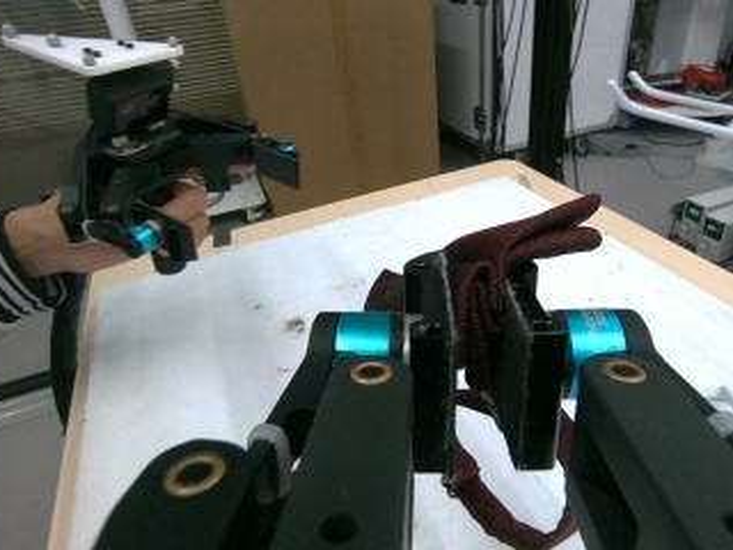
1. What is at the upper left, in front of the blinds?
It is a black hand-held gripper device with a white plate on top, held by a person.
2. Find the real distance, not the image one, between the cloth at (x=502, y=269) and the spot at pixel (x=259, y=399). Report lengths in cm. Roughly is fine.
approx. 32 cm
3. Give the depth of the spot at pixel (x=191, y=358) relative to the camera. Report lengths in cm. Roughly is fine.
approx. 43 cm
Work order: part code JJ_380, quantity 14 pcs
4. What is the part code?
JJ_380
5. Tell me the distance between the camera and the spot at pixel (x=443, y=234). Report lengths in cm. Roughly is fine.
approx. 56 cm
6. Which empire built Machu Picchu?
Machu Picchu was built by the Inca Empire.
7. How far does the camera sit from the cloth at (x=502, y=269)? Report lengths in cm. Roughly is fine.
approx. 10 cm
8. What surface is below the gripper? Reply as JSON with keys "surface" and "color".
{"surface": "table", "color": "white"}
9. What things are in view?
There are black grippers with teal parts, a dark red fabric item, a white-topped table, a person's hand, a large brown panel and some cables.
